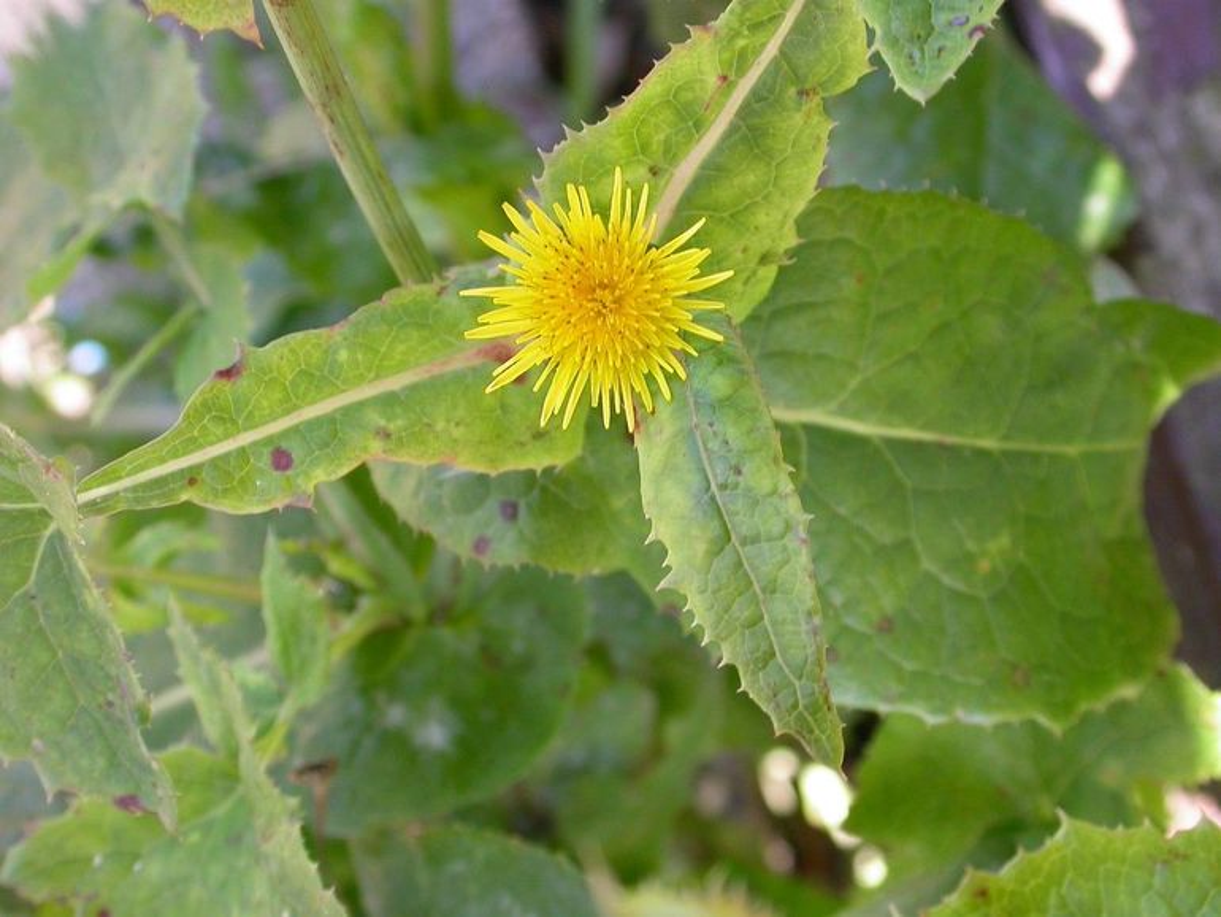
camera-to-green leaf at (336, 411) distance = 18 centimetres.
camera-to-leaf midrib at (290, 421) distance = 18 centimetres.
camera-to-pixel (616, 519) distance = 20 centimetres.
camera-to-pixel (668, 500) distance = 17 centimetres.
camera-to-pixel (898, 314) distance = 21 centimetres.
camera-to-pixel (939, 326) distance = 22 centimetres.
